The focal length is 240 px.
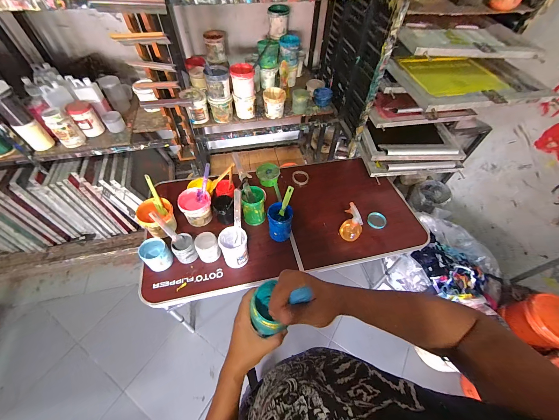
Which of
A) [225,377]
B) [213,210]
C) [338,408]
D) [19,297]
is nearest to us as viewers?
[338,408]

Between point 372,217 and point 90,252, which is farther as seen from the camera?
point 90,252

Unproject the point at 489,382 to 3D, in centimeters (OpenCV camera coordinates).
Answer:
(25.7, 21.0, 28.9)

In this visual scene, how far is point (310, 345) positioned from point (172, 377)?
2.465 ft

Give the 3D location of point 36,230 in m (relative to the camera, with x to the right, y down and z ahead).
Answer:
(-1.446, 0.124, 1.408)

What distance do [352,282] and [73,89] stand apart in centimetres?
186.0

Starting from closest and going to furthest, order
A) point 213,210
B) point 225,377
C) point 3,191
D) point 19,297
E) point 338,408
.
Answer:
1. point 338,408
2. point 225,377
3. point 213,210
4. point 3,191
5. point 19,297

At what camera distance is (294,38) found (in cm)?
137.5

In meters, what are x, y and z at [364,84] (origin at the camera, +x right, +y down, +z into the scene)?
(0.411, -0.609, 1.146)

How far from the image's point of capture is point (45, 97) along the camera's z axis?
1.079m

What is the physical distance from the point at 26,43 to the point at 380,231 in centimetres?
211.1

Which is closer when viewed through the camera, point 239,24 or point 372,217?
point 372,217

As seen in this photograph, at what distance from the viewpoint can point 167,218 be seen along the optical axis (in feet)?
3.039

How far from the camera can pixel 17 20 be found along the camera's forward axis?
3.982ft

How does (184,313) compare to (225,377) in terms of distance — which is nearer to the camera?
(225,377)

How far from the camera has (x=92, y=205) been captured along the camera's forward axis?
136.3cm

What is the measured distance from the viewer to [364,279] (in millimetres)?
1568

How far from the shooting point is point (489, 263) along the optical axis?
1273mm

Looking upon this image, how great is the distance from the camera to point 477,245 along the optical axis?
4.396 feet

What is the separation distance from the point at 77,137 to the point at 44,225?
660mm

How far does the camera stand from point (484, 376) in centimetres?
29.5

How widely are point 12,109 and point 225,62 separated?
3.518ft

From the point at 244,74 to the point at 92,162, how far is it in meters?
0.936
